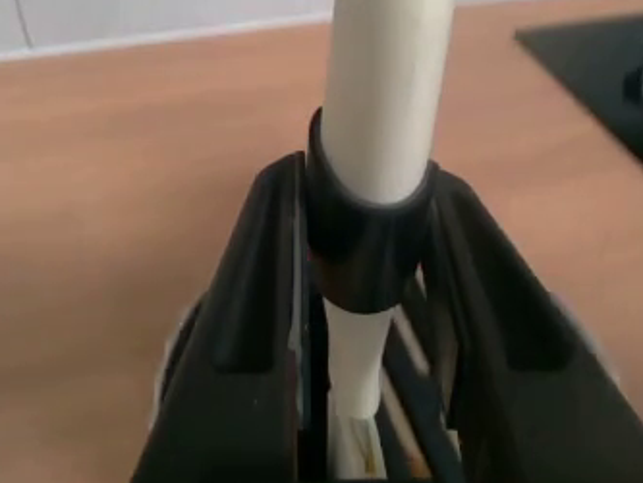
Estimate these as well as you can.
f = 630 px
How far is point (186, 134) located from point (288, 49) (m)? Approximately 0.144 metres
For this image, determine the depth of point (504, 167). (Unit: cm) Approximately 48.0 centimetres
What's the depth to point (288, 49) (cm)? Approximately 60.6 centimetres
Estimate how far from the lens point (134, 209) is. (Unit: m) Approximately 0.483 metres
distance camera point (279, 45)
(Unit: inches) Approximately 23.8 inches
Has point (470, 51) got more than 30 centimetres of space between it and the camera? Yep
